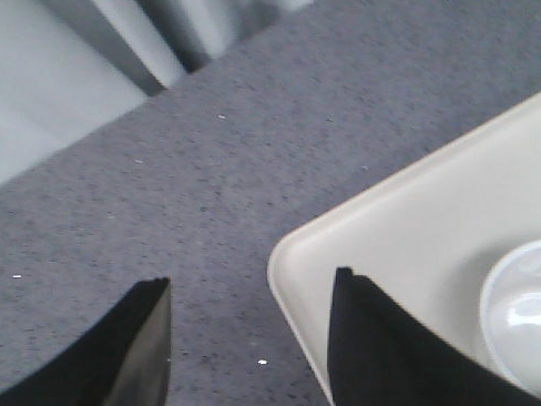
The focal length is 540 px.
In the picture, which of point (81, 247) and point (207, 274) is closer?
point (207, 274)

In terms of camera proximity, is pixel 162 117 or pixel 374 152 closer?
pixel 374 152

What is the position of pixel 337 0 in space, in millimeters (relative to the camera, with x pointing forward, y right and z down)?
(510, 63, -190)

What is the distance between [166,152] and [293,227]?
0.461ft

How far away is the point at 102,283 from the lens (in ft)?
1.486

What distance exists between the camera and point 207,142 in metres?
0.482

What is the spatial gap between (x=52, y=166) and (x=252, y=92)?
20.3 centimetres

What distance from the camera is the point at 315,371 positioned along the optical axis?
37.6 centimetres

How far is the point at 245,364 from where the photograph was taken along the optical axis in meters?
0.402

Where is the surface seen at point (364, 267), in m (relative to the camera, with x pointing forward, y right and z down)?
(0.406, 0.069, 0.048)

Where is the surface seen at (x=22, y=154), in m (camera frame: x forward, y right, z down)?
(0.504, -0.233, -0.045)

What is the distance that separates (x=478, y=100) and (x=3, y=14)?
1.191 feet

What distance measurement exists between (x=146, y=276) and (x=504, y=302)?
26.7 cm

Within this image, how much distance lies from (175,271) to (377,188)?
0.174 meters

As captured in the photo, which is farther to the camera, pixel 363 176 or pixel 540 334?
pixel 363 176

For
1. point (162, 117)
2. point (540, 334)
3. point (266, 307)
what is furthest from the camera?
point (162, 117)

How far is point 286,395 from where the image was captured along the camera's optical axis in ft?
1.272

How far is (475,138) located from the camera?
418mm

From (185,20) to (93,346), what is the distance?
455 mm

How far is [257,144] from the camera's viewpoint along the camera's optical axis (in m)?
0.470

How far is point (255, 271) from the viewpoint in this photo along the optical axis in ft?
1.400

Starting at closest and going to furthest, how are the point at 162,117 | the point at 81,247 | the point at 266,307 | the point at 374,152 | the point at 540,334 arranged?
1. the point at 540,334
2. the point at 266,307
3. the point at 374,152
4. the point at 81,247
5. the point at 162,117

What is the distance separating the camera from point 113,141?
506 millimetres
